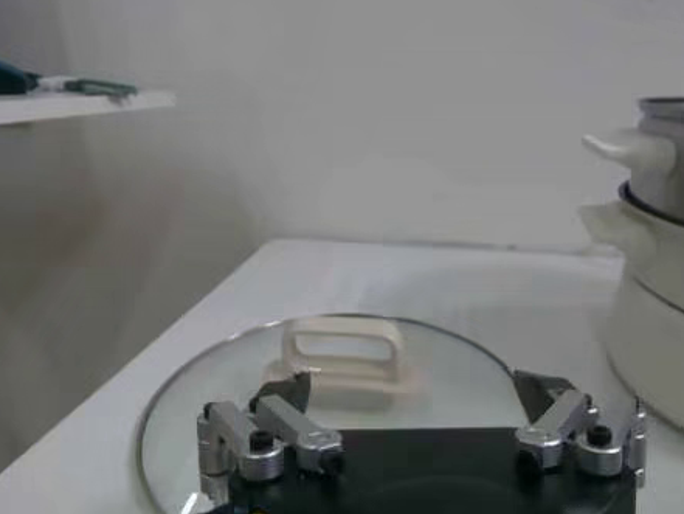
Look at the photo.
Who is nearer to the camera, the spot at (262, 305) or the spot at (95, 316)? spot at (262, 305)
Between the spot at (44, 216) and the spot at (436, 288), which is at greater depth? spot at (44, 216)
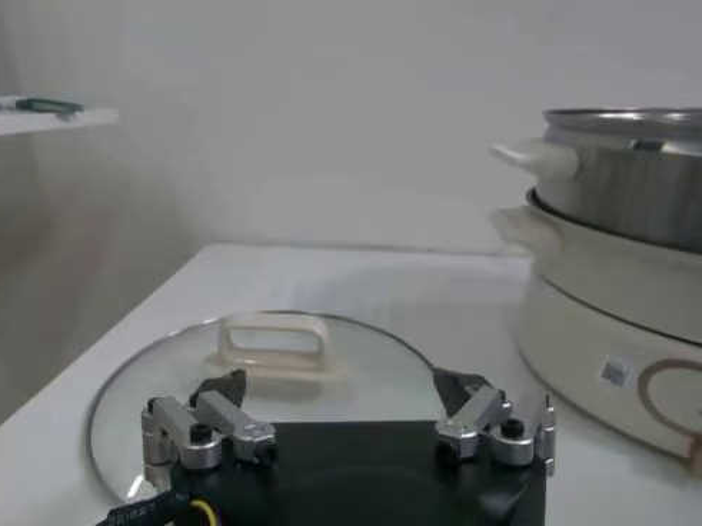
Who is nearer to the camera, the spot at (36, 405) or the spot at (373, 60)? spot at (36, 405)
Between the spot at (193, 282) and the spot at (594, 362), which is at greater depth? spot at (193, 282)
